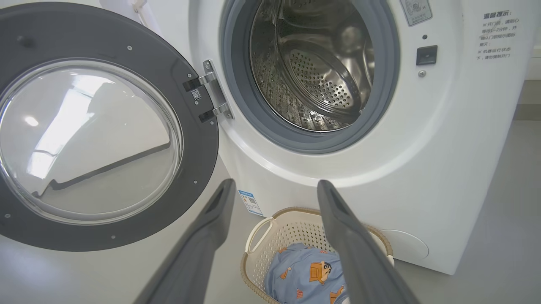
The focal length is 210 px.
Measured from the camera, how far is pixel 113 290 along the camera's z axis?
665mm

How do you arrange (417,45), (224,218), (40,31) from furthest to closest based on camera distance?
1. (40,31)
2. (417,45)
3. (224,218)

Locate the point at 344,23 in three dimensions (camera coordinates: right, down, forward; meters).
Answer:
(0.206, -0.393, 0.560)

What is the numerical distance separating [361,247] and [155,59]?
0.464 metres

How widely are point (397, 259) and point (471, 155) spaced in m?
0.307

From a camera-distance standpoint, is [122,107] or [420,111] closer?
[420,111]

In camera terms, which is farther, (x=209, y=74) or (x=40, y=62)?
(x=209, y=74)

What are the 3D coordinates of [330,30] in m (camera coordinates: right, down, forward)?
(0.176, -0.393, 0.590)

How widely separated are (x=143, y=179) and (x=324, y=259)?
41.7cm

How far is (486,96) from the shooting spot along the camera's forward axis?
228 millimetres

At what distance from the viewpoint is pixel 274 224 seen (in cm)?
54.9

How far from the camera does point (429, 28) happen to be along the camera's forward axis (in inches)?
9.30

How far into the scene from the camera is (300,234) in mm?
582

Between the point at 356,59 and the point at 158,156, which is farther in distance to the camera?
the point at 356,59

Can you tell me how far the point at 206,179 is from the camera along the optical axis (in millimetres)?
517

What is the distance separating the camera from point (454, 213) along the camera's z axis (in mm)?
332

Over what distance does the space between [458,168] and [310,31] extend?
549 millimetres

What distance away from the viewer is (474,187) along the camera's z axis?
0.960 feet

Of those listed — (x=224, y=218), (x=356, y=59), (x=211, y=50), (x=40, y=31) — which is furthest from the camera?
(x=356, y=59)

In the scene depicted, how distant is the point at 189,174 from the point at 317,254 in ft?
1.126

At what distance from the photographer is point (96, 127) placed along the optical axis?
1.199ft

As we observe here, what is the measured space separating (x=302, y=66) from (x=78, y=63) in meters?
0.588

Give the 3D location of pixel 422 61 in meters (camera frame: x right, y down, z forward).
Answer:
(0.194, -0.134, 0.258)
